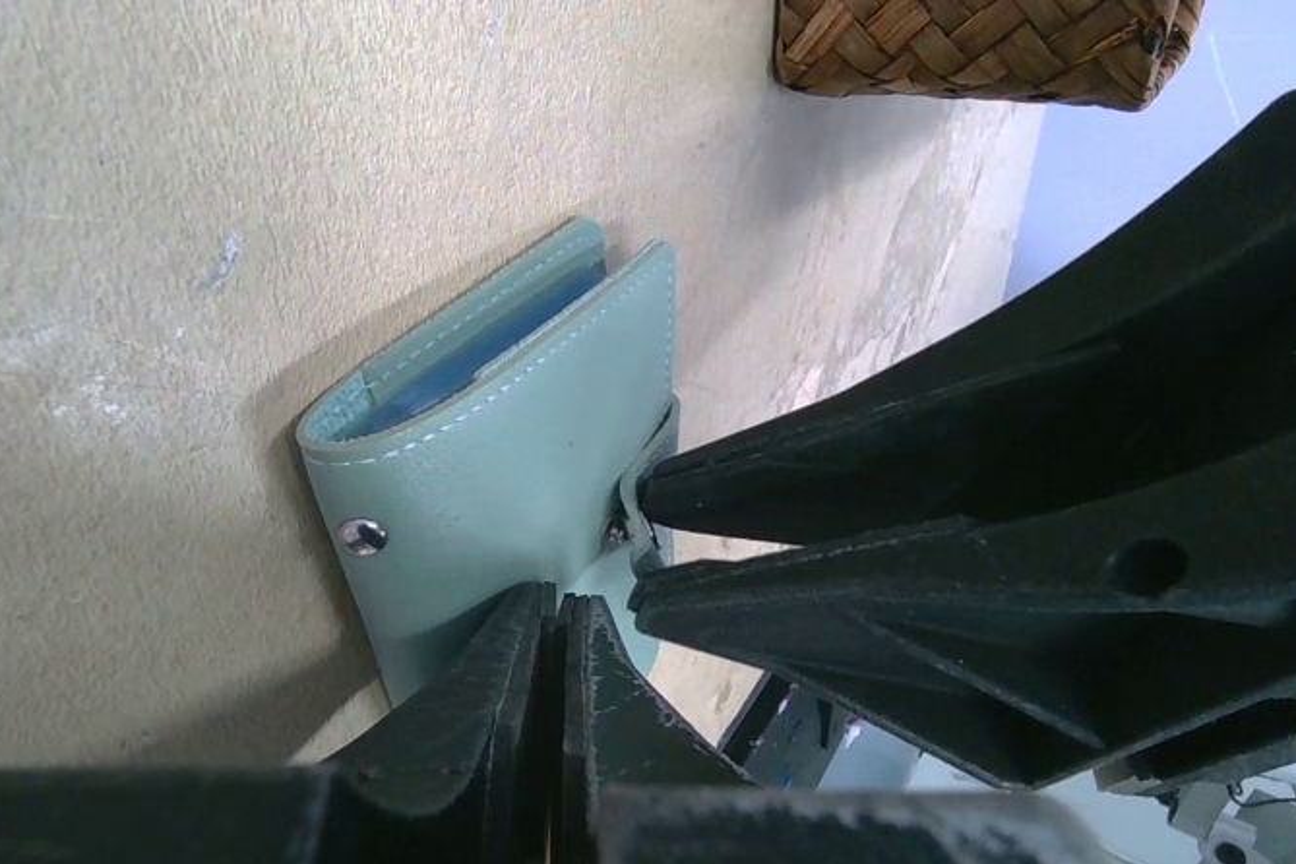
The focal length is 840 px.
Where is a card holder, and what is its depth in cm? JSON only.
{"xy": [473, 440], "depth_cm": 11.8}
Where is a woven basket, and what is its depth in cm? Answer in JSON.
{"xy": [998, 49], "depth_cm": 17.4}
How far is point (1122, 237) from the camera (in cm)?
13.6
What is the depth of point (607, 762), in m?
0.07
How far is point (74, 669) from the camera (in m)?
0.10
